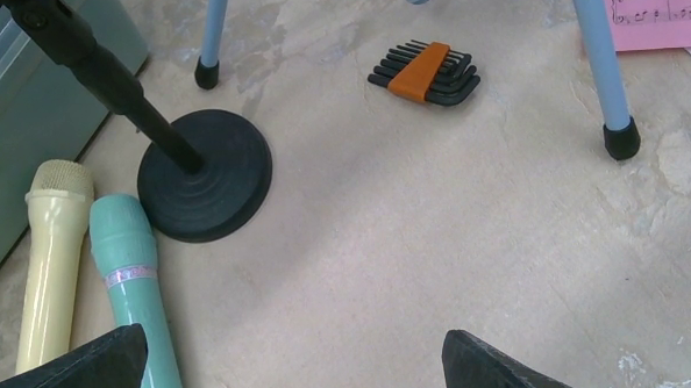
Query: As a diptych made by cutting this image in two, which panel omits the tan microphone, right or left?
Result: right
Query: Which way should the tan microphone slide to get closer to the centre of the photo, right or left?
Result: right
